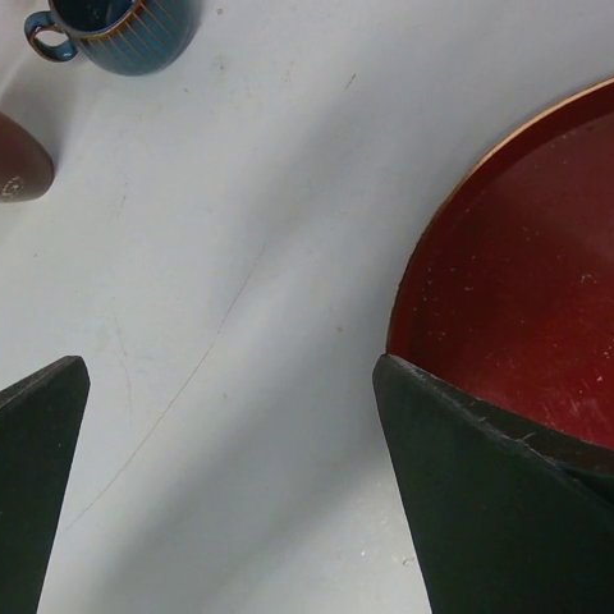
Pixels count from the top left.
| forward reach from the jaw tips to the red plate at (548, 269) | 0.102 metres |
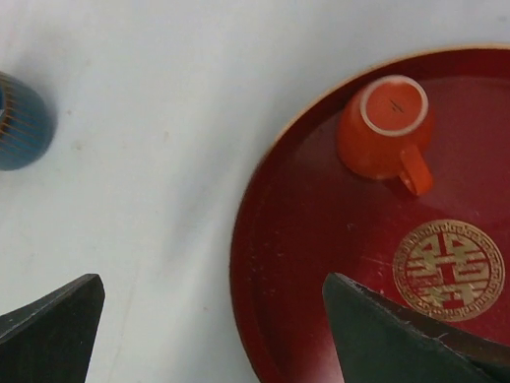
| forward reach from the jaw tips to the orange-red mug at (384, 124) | 0.122 metres |
